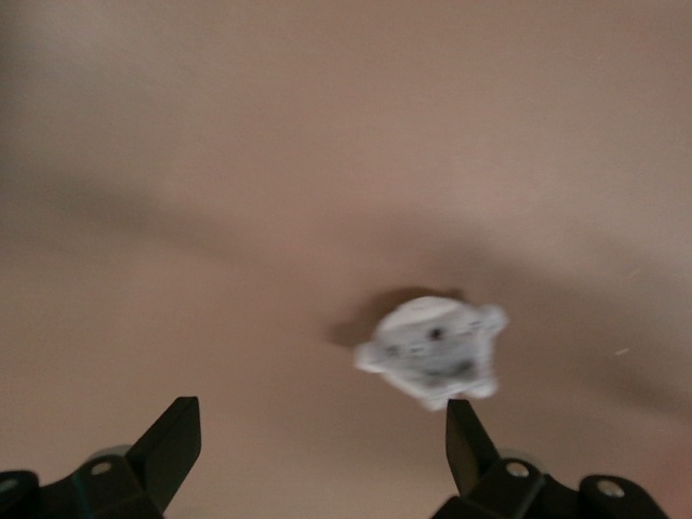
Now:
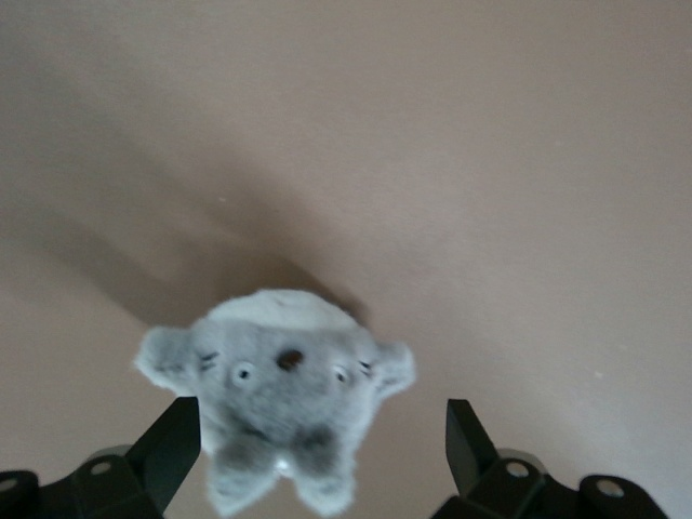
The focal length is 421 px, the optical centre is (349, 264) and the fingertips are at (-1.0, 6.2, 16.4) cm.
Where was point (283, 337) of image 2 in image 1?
[428, 326]
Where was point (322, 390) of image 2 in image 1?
[457, 343]
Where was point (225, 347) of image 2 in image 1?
[400, 341]
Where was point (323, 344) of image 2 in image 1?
[448, 321]
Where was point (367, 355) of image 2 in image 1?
[471, 318]
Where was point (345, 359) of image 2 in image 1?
[462, 324]
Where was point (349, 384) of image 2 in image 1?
[469, 335]
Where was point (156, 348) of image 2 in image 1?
[364, 354]
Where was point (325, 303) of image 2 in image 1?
[439, 298]
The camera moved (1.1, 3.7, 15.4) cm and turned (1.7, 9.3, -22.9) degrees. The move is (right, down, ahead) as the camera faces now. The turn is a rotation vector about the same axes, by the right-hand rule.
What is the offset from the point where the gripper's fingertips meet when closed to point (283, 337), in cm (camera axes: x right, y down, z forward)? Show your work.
Same point in image 1: (428, 326)
Lens distortion: small
Without the rotation = (428, 326) rotated by (-1.7, -9.3, 22.9) degrees = (328, 350)
Parallax in x = 328 − 283 = 45 px
Pixels from centre = 328 − 349 = -21 px
Depth = (focal length × move right − pixels from centre × move ahead) ÷ parallax = (421 × 1.1 − (-21) × 15.4) ÷ 45 = (463.1 − (-323.4)) ÷ 45 = 786.5 ÷ 45 = 17.5 cm
Right of the camera = (x − centre x) × depth ÷ focal length = (283 − 349) × 17.5 ÷ 421 = -2.7 cm
Down from the camera = (y − centre y) × depth ÷ focal length = (337 − 264) × 17.5 ÷ 421 = 3.0 cm
From the fingertips = (right, down, depth) − fingertips = (-2.7, 3.0, 17.5) − (-1.0, 6.2, 16.4) = (-1.7, -3.2, 1.1) cm
Between the fingers? no
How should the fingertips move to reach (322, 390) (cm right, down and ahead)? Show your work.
Same point in image 1: (457, 343)
Lens distortion: small, but the point shifts too little to triangulate reliably
Depth by eye ≈ 16.7 cm
Right of the camera = (x − centre x) × depth ÷ focal length = (322 − 349) × 16.7 ÷ 421 = -1.1 cm
Down from the camera = (y − centre y) × depth ÷ focal length = (390 − 264) × 16.7 ÷ 421 = 5.0 cm
From the fingertips = (right, down, depth) − fingertips = (-1.1, 5.0, 16.7) − (-1.0, 6.2, 16.4) = (-0.1, -1.2, 0.3) cm
Between the fingers? maybe
